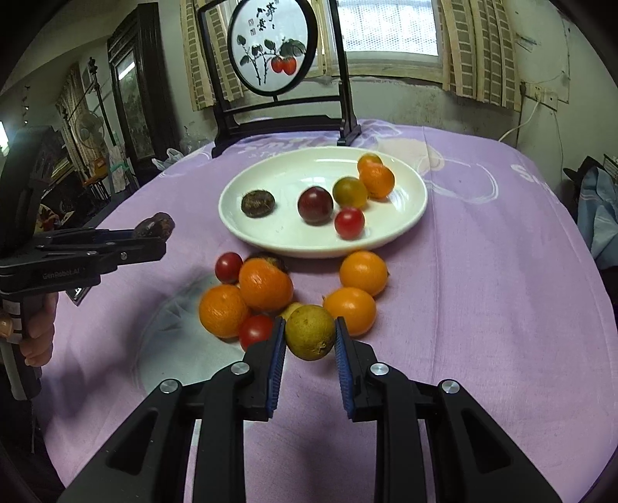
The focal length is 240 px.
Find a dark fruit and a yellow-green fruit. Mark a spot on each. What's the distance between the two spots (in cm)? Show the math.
Dark fruit: at (155, 228), depth ~ 16.5 cm
Yellow-green fruit: at (310, 332), depth ~ 10.4 cm
Gap across the image ~ 14.2 cm
Depth gap = 16.5 - 10.4 = 6.1 cm
Distance = sqrt(gap across the image**2 + depth gap**2) = sqrt(14.2**2 + 6.1**2) = 15.5 cm
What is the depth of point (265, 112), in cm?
109.5
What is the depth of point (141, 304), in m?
0.221
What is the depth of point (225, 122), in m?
0.540
